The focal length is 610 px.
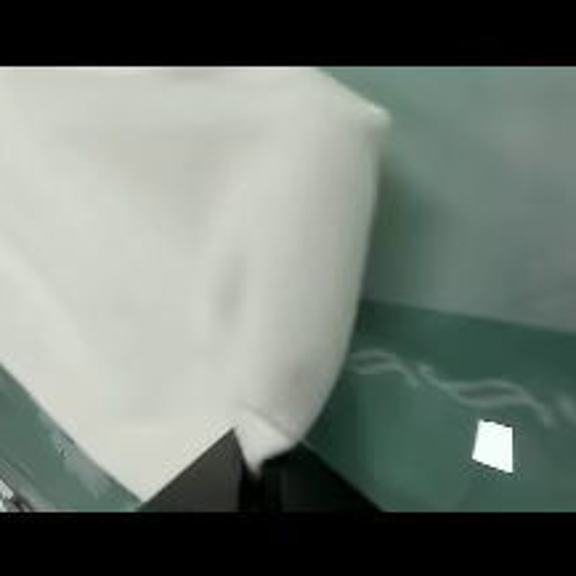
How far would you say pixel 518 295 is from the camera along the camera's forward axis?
0.143m

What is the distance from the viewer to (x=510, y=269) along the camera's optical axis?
0.142 metres

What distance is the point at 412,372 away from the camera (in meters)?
0.173

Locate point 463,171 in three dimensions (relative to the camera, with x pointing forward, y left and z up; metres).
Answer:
(0.142, -0.039, 0.026)

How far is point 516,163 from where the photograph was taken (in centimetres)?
13.4

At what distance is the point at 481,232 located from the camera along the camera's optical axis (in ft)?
0.470

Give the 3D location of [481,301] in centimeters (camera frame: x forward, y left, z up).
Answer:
(15.0, -4.7, -0.3)

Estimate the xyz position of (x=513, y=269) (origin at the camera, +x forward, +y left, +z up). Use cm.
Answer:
(14.1, -5.1, 0.4)

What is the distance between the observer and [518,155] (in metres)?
0.133

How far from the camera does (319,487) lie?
141 millimetres

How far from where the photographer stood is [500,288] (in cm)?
14.5

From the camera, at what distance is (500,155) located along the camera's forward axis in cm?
13.5
